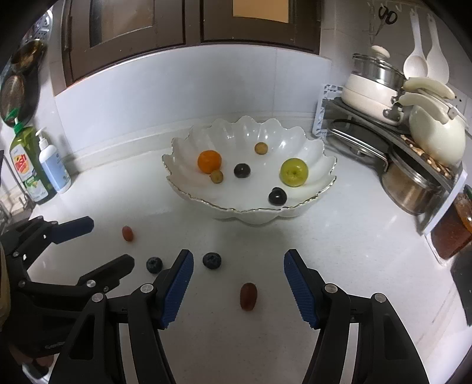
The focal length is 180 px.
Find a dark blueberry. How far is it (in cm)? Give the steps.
Pixel: (212, 260)
Edges: (202, 260), (221, 260)
Size in pixels = 221 - 202 = 19 px
Physical size ≈ 2.2 cm
Depth = focal length * physical size / size in pixels = 180 * 2.2 / 19 = 20.8 cm
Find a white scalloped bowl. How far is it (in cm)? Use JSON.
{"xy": [241, 199], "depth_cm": 28.5}
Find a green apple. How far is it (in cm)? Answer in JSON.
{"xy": [294, 169], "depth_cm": 27.8}
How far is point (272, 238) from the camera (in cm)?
24.2
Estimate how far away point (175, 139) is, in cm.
30.3
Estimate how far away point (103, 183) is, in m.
0.332
